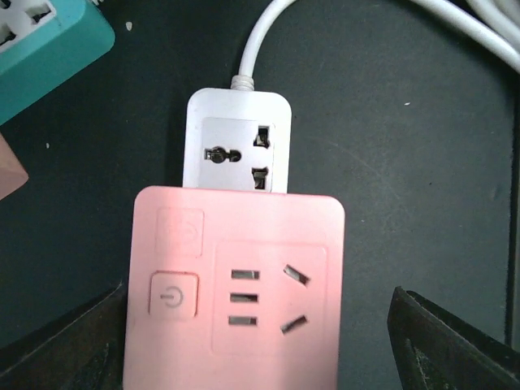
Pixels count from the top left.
Operator: Project the centers of the plug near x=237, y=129 and the pink block near x=13, y=175 onto the image's horizontal axis. Which end of the resulting interval, right or left, comes from the pink block near x=13, y=175?
Robot: left
Operator: Split the photo with one vertical cut so the pink block near x=13, y=175 and the plug land in different parts: is the plug in the right or left part?
Robot: right
Operator: Which statement about distance from the camera is false: the plug is nearer or the adapter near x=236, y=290 is nearer?
Robot: the plug is nearer
Operator: Towing the plug and the adapter away from the lens together, is the plug the trailing one?
Robot: no
